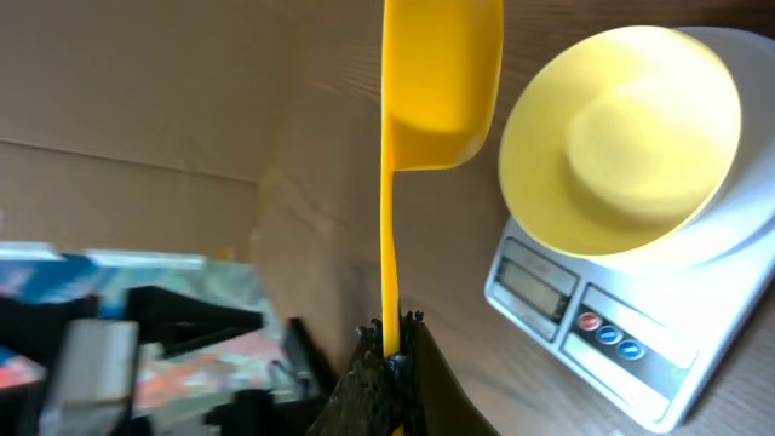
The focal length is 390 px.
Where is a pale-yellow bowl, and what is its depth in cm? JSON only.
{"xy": [623, 132], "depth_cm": 23.0}
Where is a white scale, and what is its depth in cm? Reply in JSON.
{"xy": [638, 327], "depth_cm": 23.0}
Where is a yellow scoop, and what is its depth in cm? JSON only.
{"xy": [442, 38], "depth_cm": 10.0}
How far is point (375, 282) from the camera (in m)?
0.502
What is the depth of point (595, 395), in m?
0.266
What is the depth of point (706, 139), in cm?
19.4
